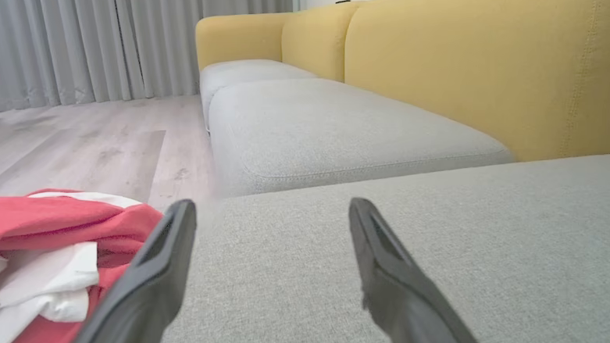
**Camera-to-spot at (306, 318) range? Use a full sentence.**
In camera coordinates, the spot at (306, 318) has a depth of 0.266 m.

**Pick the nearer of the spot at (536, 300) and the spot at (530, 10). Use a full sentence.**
Between the spot at (530, 10) and the spot at (536, 300), the nearer to the camera turns out to be the spot at (536, 300).

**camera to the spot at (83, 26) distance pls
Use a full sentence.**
The spot at (83, 26) lies at roughly 3.197 m from the camera.

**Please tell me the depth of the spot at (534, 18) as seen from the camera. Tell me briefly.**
The spot at (534, 18) sits 0.784 m from the camera.

